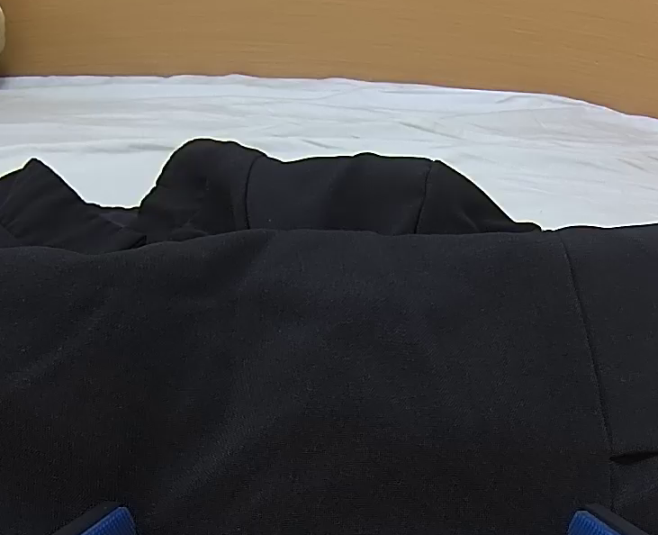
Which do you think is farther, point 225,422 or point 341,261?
point 341,261

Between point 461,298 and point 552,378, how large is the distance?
0.122 feet

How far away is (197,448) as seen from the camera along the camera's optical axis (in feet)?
0.528

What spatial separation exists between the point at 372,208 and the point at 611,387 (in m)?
0.143

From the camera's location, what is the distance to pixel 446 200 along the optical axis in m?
0.291

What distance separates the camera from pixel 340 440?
15.8cm

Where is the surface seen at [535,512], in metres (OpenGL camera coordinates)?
(0.047, -0.055, -0.145)

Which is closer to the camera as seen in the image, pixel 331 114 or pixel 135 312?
pixel 135 312

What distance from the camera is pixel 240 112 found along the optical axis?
0.740 metres

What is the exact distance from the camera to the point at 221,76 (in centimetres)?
94.1

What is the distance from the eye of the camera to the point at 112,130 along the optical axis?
2.168 ft

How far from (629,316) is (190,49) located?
87.4cm

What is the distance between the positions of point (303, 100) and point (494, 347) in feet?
2.148

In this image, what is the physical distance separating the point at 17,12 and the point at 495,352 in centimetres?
104.2

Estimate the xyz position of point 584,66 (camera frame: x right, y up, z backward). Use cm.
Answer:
(33.3, 27.5, -84.4)

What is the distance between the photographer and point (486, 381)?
0.173 meters

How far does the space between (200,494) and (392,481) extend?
44mm

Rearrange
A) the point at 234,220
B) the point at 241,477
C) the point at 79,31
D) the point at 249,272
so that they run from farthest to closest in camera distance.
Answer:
the point at 79,31
the point at 234,220
the point at 249,272
the point at 241,477

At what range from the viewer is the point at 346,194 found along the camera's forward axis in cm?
29.6

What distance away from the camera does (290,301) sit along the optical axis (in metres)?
0.199

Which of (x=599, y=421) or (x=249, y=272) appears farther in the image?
(x=249, y=272)

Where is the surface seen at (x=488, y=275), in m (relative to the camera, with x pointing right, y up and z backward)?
(0.048, -0.002, -0.204)

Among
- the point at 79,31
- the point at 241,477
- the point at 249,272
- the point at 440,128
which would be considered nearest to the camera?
the point at 241,477
